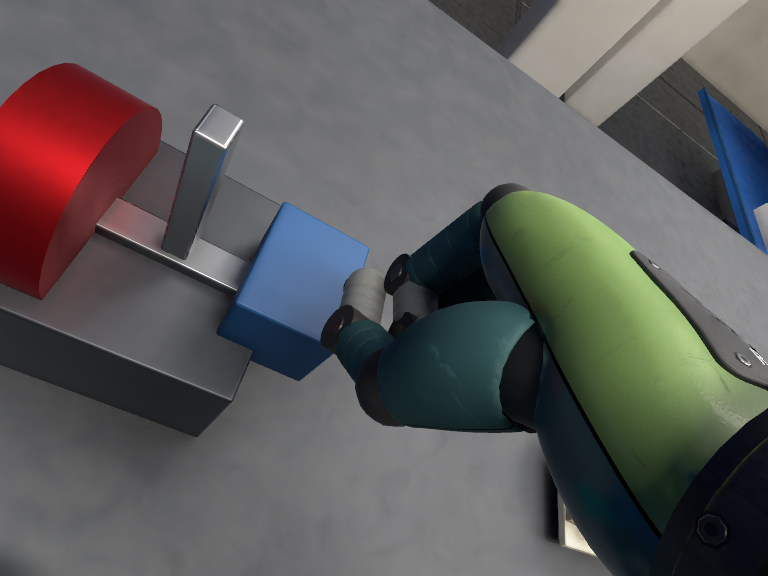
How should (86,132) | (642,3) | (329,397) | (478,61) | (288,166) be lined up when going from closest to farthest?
(86,132), (329,397), (288,166), (478,61), (642,3)

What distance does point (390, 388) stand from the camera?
0.12 m

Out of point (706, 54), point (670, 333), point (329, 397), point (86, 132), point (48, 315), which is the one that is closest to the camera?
point (670, 333)

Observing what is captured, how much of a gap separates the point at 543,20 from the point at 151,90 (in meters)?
1.66

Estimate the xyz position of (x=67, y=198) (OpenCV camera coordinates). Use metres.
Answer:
(-0.125, -0.035, 0.191)

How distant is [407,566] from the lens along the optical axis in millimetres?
340

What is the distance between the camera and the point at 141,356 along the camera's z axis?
0.23m

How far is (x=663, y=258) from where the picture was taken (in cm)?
74.2

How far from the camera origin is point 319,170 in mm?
466

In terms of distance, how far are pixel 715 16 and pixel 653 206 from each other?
2.12 meters

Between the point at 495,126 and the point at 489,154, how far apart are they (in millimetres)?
65

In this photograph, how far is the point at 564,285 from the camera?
0.317 feet

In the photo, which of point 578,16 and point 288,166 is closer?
point 288,166

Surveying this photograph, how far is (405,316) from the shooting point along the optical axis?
6.10 inches

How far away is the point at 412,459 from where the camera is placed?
14.93 inches

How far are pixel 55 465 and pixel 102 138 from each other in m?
0.19

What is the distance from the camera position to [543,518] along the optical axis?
0.42 m

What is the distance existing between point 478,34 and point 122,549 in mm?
2846

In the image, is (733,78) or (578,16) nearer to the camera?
(578,16)

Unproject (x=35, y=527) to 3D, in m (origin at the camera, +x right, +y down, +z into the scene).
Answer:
(-0.182, 0.125, 0.253)

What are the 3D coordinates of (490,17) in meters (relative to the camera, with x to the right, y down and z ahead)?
(0.608, -1.545, 2.768)

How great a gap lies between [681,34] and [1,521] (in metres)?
2.96

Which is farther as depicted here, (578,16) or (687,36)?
(687,36)
